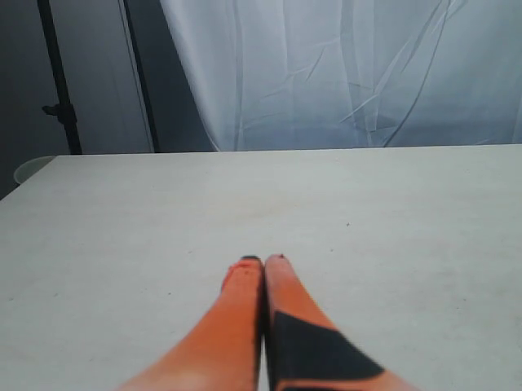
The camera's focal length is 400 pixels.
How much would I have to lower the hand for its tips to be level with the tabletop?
19.7 centimeters

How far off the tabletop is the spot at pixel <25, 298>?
0.0 centimeters

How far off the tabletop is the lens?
28.0 centimeters

